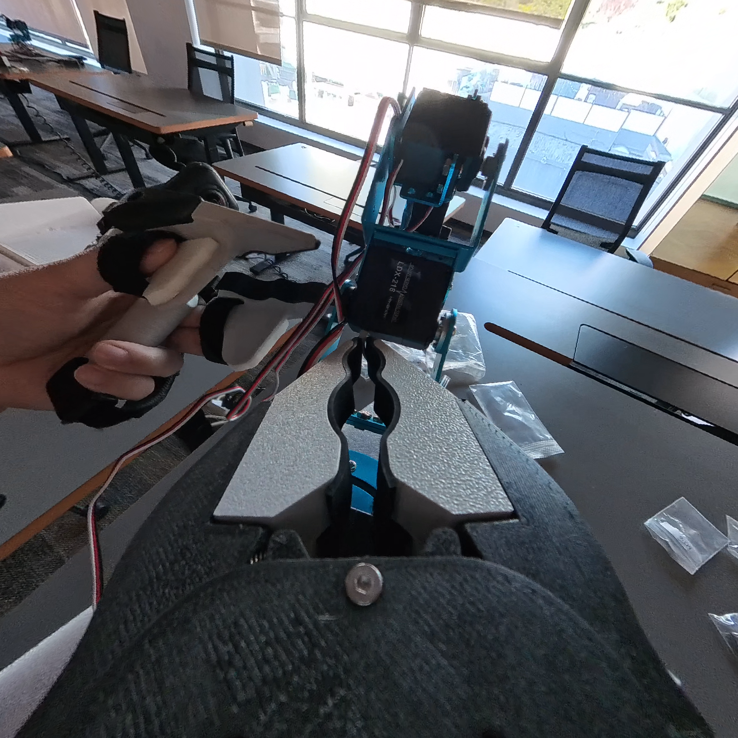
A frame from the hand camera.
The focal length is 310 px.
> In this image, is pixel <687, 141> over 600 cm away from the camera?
No.
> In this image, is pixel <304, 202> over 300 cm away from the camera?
No.
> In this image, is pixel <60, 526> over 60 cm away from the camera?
Yes.
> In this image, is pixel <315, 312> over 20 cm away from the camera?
No.
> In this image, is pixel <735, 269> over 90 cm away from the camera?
Yes.
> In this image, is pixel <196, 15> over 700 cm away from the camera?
No.
